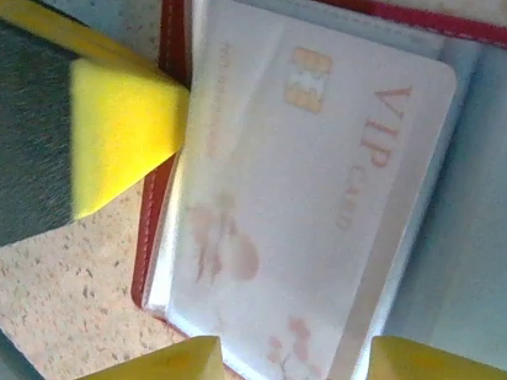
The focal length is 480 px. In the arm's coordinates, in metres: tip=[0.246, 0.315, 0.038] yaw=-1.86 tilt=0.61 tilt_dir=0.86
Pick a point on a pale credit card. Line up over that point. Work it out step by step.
Pale credit card: at (305, 190)
Where the gripper would land: (329, 328)
Gap right in the image ≈ -0.006 m
Gap up in the image ≈ 0.030 m
Image right, in the arm's axes = (cos(yaw), sin(yaw)) = (cos(-1.86), sin(-1.86)) = (-0.285, -0.958)
Image up, in the arm's axes = (-sin(yaw), cos(yaw)) = (0.958, -0.285)
Move = gap right * image right + gap up * image up = -0.006 * (-0.285, -0.958) + 0.030 * (0.958, -0.285) = (0.030, -0.003) m
Target = tip + move = (0.246, 0.315) + (0.030, -0.003) = (0.276, 0.312) m
Length of the move = sqrt(0.030^2 + (-0.003)^2) = 0.030 m
Lined up to begin with (within 0.02 m)? 0.030 >= 0.02, so no
